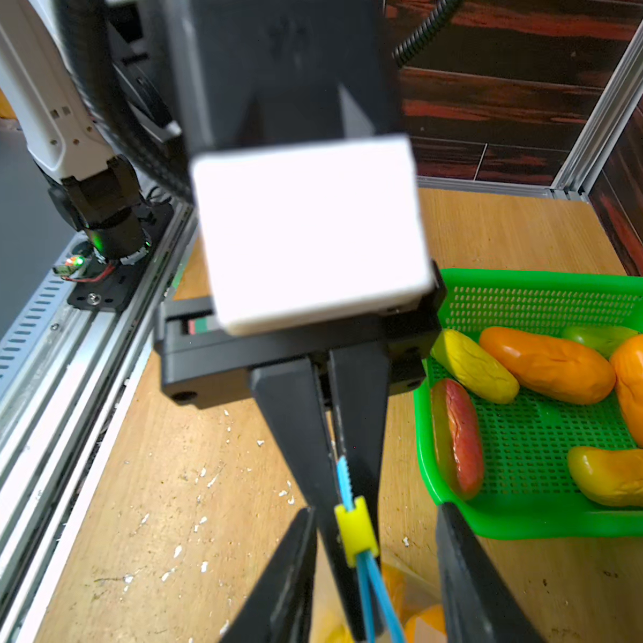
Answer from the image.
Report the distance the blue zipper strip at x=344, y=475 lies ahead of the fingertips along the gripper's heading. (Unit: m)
0.012 m
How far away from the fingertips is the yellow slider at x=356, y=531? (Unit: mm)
5 mm
